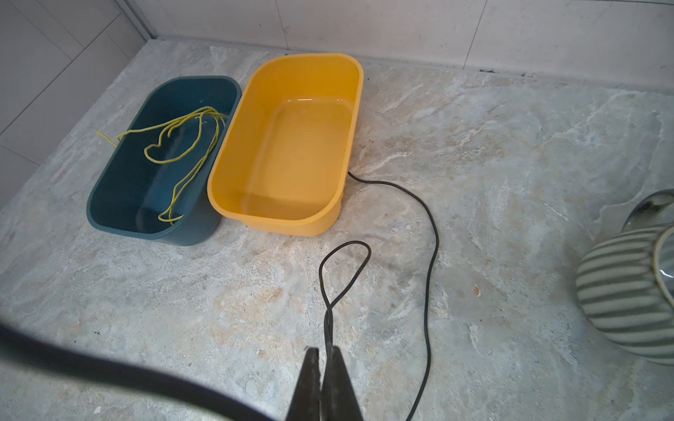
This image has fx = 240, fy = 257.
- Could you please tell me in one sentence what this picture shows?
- A gripper is near a looped black cord on a marbled surface, with a yellow tub, a dark teal tub holding a yellow cord, and a ribbed mug-like container nearby.
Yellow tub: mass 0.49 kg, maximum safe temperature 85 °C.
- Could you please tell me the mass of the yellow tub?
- 0.49 kg
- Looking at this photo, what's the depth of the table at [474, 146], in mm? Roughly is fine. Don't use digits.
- three hundred ten millimetres
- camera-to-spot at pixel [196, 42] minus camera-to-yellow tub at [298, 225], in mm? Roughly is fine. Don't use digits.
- two hundred eighty-four millimetres
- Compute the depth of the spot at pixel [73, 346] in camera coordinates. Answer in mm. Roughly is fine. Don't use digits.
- three hundred eight millimetres
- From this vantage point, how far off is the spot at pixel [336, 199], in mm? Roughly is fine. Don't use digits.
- two hundred forty-one millimetres
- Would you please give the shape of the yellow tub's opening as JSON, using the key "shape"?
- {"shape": "rounded rectangle"}
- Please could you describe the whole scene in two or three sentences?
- Two open tubs, one yellow and one dark teal, sit side by side on a grey and beige marbled surface near a pale wall. A thin yellow cord lies in the teal tub, while a black cord with a loop stretches across the surface towards the dark gripper tips at the bottom. A ribbed, pale green-grey container is partly visible at the right edge.
